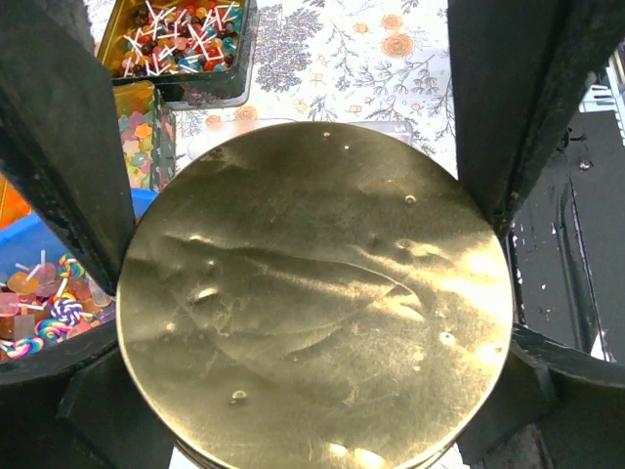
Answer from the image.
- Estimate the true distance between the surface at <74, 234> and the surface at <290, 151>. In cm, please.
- 4.9 cm
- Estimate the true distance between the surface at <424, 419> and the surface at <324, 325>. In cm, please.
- 2.4 cm
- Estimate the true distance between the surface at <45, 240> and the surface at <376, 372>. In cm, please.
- 37.0 cm
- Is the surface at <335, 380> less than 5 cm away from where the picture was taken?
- No
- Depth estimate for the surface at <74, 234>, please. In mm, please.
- 78 mm
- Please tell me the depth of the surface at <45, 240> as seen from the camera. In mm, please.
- 359 mm
